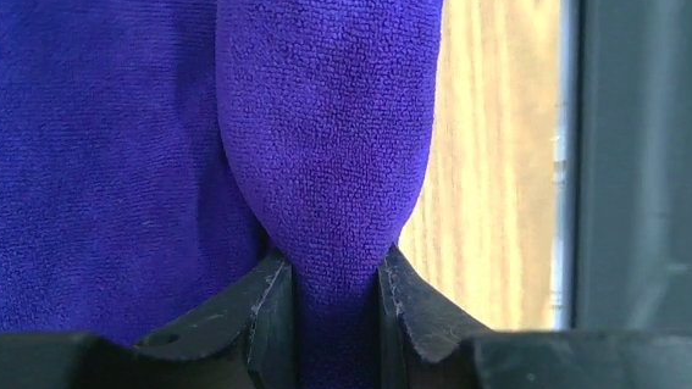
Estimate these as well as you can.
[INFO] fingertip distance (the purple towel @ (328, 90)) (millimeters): 57
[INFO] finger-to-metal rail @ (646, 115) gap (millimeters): 200
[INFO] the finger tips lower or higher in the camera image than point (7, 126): lower
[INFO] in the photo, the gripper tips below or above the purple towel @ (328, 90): below
